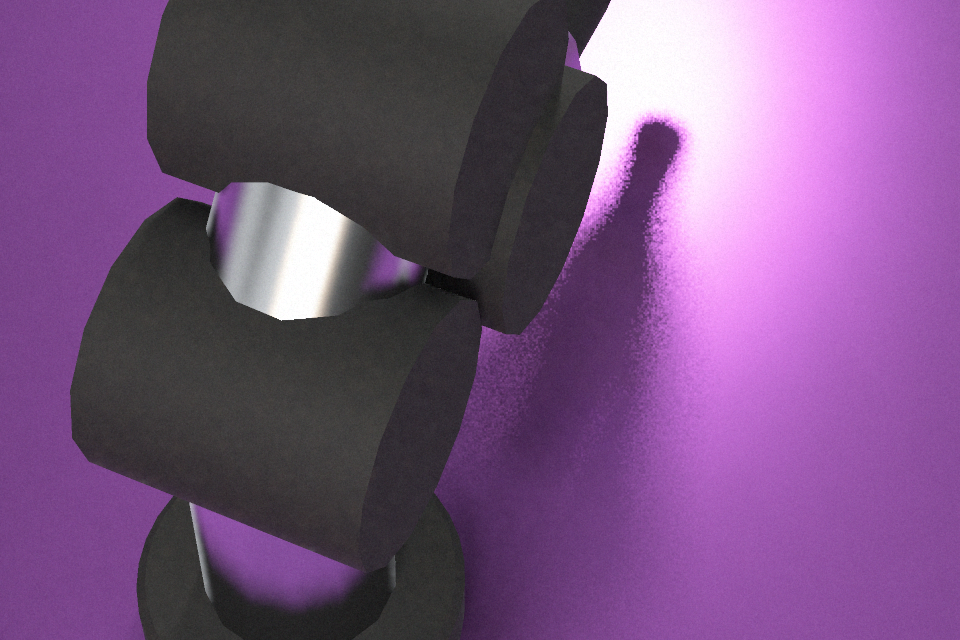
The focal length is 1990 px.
depth diff the spot at <610, 195> - the spot at <311, 310>: 330 mm
distance from camera to the spot at <15, 32>: 1072 mm
the spot at <383, 279> or the spot at <513, 534> in front: the spot at <383, 279>
the spot at <308, 609> z-depth: 781 mm
3D dist the spot at <383, 279> to the spot at <610, 195>: 342 mm
the spot at <720, 1> depth: 1097 mm
